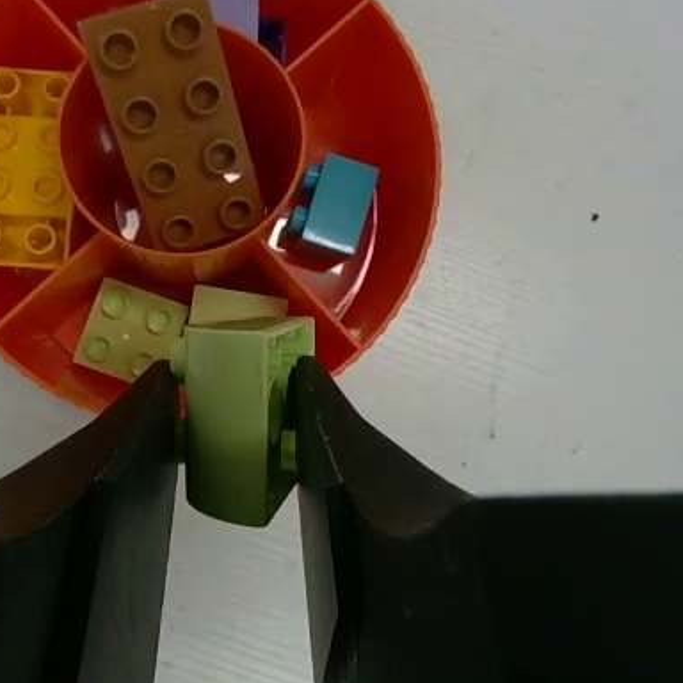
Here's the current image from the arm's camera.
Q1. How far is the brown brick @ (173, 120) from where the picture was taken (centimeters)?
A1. 17.4 cm

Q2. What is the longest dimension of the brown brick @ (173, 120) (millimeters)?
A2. 62 mm

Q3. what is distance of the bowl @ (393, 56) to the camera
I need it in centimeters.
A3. 21.0 cm

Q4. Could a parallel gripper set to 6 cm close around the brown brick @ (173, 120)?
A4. yes

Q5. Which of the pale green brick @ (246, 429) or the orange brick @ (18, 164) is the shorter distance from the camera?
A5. the pale green brick

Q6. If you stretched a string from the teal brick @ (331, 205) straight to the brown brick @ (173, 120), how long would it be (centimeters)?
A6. 7.7 cm

